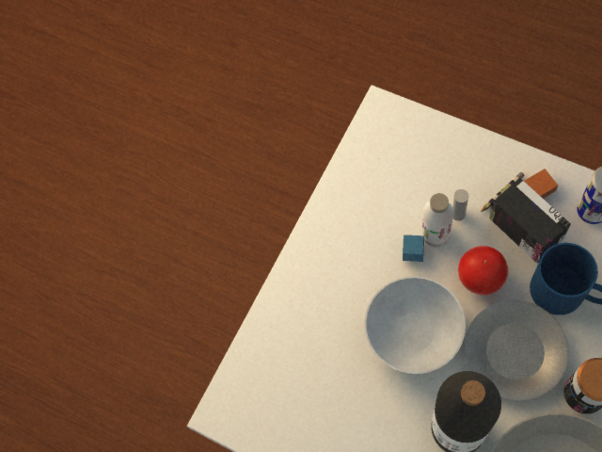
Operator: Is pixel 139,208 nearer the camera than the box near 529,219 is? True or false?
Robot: false
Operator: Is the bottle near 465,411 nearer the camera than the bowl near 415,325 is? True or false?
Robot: true
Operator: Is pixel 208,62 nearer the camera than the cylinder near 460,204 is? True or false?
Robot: false
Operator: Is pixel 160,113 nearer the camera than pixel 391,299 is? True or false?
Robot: false
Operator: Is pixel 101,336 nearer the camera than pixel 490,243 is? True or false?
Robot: false
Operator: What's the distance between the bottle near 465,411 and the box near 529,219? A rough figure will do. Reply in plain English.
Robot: ~0.4 metres
